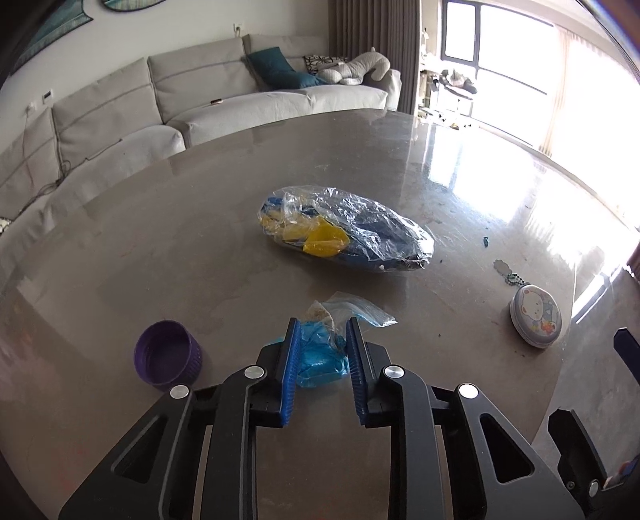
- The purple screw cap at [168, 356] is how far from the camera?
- 136 mm.
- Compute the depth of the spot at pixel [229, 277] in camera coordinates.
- 188 mm.
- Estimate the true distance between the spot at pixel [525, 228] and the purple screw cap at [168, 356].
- 398 mm.
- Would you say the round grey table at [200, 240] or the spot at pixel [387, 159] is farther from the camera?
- The spot at pixel [387, 159].
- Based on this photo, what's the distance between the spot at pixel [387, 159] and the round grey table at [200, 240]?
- 295 mm.
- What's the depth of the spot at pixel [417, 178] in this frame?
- 306 mm.
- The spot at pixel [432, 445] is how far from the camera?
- 45 mm.
